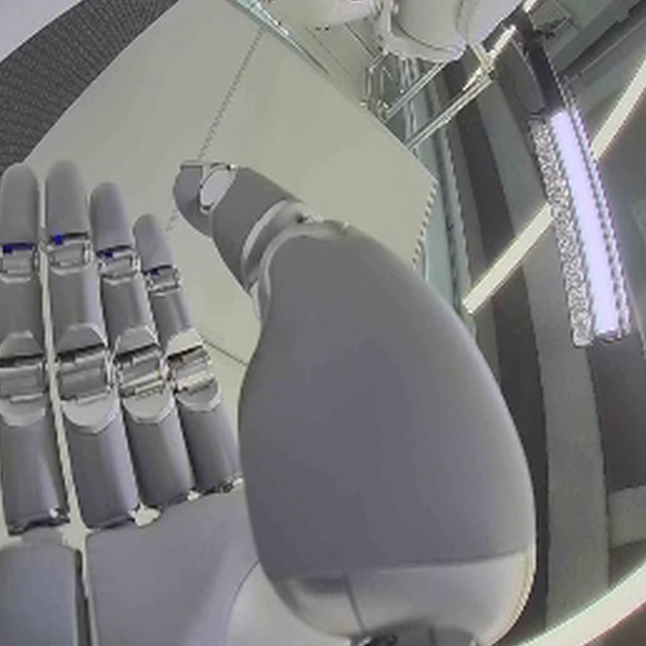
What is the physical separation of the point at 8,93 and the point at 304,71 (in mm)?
1287

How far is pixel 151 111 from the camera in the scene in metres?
1.048

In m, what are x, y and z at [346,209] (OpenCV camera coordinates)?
(0.113, -0.403, 1.486)

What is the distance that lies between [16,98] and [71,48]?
92mm

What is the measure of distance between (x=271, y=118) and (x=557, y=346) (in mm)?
2088

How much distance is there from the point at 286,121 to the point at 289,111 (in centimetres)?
3.6

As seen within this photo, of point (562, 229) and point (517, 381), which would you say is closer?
point (562, 229)

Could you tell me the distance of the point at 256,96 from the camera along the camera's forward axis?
121.9 cm

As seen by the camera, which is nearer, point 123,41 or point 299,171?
point 123,41

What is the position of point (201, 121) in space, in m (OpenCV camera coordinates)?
(-0.452, -0.624, 1.151)

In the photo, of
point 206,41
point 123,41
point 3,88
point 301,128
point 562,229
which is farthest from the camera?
point 301,128

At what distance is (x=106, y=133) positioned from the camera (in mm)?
984

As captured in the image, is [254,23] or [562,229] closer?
[562,229]

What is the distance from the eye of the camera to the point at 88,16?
23.9 cm

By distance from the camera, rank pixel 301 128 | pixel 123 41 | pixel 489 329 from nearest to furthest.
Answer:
pixel 123 41, pixel 301 128, pixel 489 329

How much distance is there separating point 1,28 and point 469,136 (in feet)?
11.692

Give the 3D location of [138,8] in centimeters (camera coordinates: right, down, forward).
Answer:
(-25.2, -36.7, 35.4)

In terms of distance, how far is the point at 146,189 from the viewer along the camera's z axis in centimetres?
111.9

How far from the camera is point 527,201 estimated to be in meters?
2.365

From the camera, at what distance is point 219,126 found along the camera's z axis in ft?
3.923

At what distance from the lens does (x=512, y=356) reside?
2.359 metres

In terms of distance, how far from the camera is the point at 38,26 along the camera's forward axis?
0.167m

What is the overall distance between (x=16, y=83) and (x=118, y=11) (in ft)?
0.632
